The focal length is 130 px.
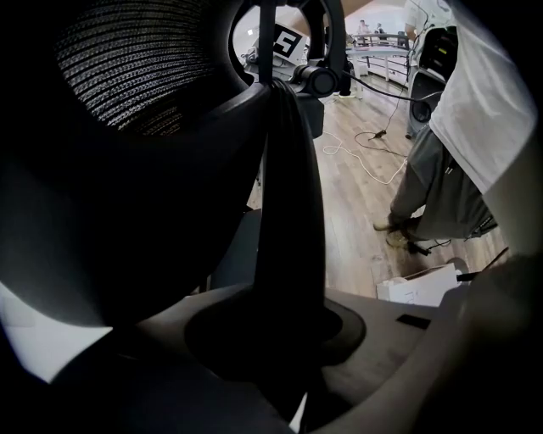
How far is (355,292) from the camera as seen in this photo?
767 mm

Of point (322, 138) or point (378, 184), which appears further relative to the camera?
point (322, 138)

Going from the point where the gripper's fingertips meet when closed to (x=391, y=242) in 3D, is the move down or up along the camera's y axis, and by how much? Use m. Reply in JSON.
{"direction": "down", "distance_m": 0.140}

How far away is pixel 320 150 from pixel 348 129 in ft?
1.891

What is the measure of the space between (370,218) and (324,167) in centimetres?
74.5

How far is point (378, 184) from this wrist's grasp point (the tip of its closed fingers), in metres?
1.364

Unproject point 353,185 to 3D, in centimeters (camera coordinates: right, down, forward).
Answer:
(77.7, -31.9, 110.0)

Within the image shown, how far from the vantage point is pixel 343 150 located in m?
1.306

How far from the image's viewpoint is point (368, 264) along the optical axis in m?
0.804

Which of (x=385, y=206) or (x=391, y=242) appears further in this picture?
(x=385, y=206)

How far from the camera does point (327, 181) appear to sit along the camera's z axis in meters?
1.242

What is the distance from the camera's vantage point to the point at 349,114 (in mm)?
1517

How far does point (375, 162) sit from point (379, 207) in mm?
542

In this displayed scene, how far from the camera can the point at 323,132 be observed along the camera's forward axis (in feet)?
5.145

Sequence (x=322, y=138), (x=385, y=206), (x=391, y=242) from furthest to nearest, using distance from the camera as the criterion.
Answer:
(x=322, y=138)
(x=385, y=206)
(x=391, y=242)

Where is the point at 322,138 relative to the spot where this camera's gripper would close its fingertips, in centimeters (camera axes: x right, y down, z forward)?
(67.5, -115.2, 141.8)

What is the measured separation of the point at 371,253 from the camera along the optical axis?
0.825 meters

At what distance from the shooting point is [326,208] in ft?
3.755

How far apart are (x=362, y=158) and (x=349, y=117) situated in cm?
98.5

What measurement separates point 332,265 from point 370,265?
11.68 inches

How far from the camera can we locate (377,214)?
2.953ft

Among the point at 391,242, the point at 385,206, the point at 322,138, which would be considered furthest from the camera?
the point at 322,138

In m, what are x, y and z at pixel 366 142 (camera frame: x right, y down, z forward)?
(1.123, -0.904, 1.195)

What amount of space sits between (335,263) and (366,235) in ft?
1.124

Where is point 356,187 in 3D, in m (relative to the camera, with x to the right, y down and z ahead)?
(0.795, -0.289, 1.073)
